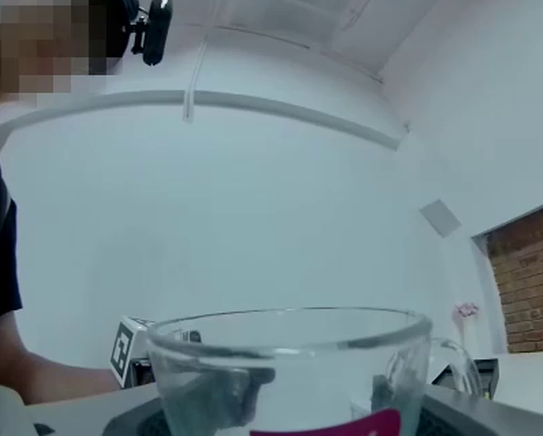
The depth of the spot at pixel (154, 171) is 0.71 metres.
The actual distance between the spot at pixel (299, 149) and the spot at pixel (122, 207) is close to 0.73 metres.
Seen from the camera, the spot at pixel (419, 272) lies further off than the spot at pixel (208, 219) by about 0.11 metres.
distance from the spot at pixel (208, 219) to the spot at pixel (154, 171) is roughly 0.28 metres
